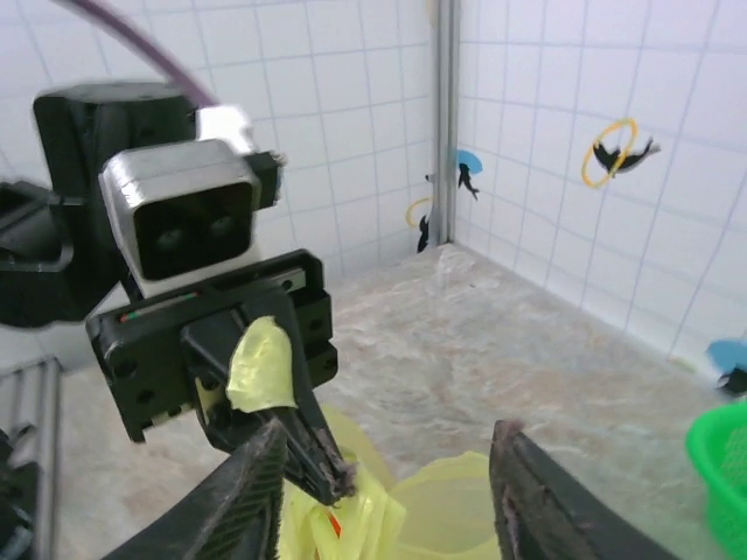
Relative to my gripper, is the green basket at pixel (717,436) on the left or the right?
right

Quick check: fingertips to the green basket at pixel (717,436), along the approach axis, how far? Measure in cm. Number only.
23.1

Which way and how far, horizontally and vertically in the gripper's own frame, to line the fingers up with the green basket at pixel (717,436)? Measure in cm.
29.4 to the right, then 22.5 down

